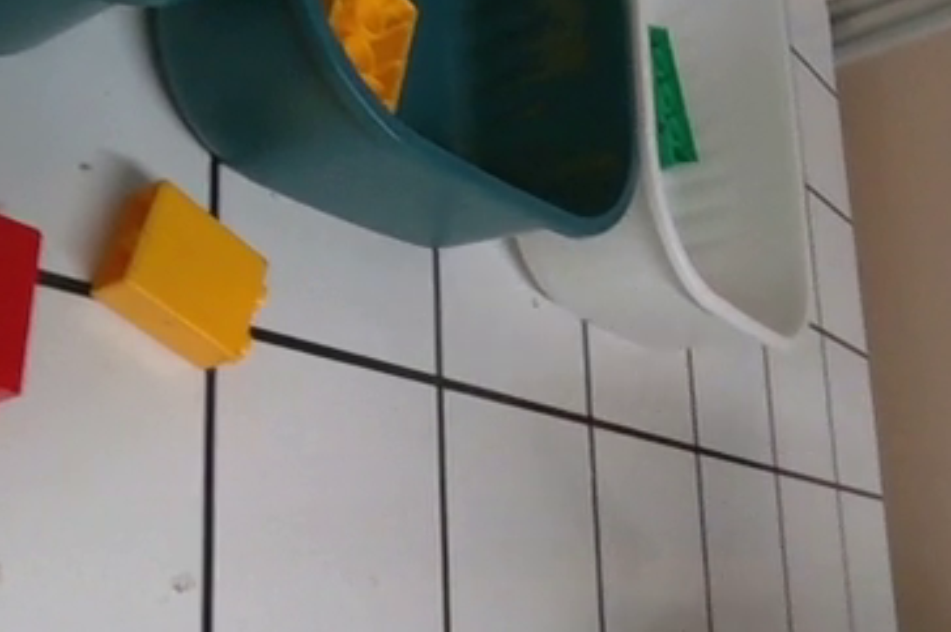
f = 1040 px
### Suppose you stand behind the camera facing the same way. Which shoulder, right or left, is the yellow lego at (178,275) closer to?
left

### If I poke the left side of the yellow lego at (178,275), as seen in the image, does it move closer to the yellow brick at (372,14)?
yes

### Cropping in from just one edge, from which edge, top or bottom, would the yellow lego at (178,275) survive longer than the yellow brick at (372,14)?
top

